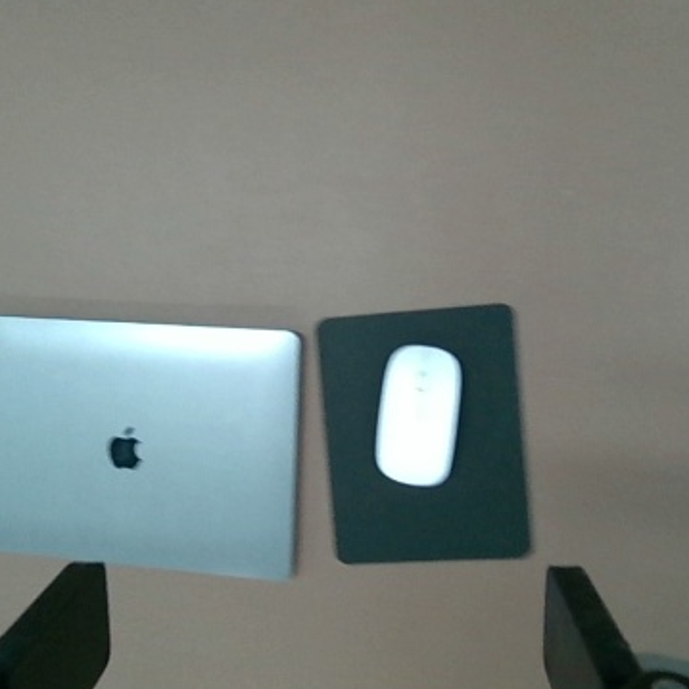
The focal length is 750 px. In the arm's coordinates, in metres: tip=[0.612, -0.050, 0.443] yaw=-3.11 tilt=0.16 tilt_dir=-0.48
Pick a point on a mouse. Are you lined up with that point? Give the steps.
Mouse: pixel (419, 413)
Going straight down, the gripper lands at: (439, 396)
Gap right in the image ≈ -0.015 m
Gap up in the image ≈ -0.014 m
Image right, in the arm's axes = (cos(yaw), sin(yaw)) = (cos(-3.11), sin(-3.11)) = (-1.000, -0.032)
Image up, in the arm's axes = (-sin(yaw), cos(yaw)) = (0.032, -1.000)
Move = gap right · image right + gap up · image up = -0.015 · (-1.000, -0.032) + (-0.014) · (0.032, -1.000) = (0.015, 0.014) m
Goal = tip + move = (0.612, -0.050) + (0.015, 0.014) = (0.627, -0.036) m
Length of the move = √(0.015² + 0.014²) = 0.021 m
Lined up (within 0.02 m)? 0.021 ≥ 0.02, so no
